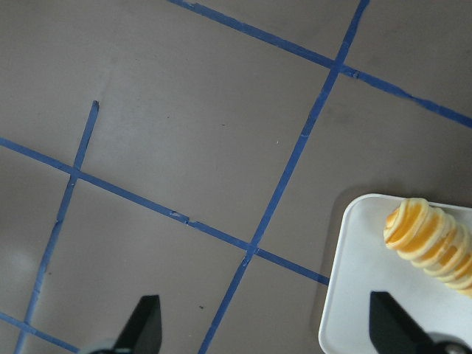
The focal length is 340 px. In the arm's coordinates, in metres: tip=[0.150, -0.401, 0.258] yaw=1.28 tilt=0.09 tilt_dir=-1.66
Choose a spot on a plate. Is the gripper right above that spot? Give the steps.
Plate: pixel (366, 267)
Going straight down, the gripper lands at: (267, 196)
Gap right in the picture ~ 0.120 m
Gap up in the picture ~ -0.089 m
Picture right, in the arm's axes = (cos(yaw), sin(yaw)) = (cos(1.28), sin(1.28)) = (0.287, 0.958)
Picture up, in the arm's axes = (-sin(yaw), cos(yaw)) = (-0.958, 0.287)
Move = gap right * picture right + gap up * picture up = 0.120 * (0.287, 0.958) + (-0.089) * (-0.958, 0.287) = (0.120, 0.089) m
New position = tip + move = (0.150, -0.401) + (0.120, 0.089) = (0.270, -0.312) m
Length of the move = sqrt(0.120**2 + 0.089**2) = 0.149 m
Lined up (within 0.02 m)? 0.149 >= 0.02, so no
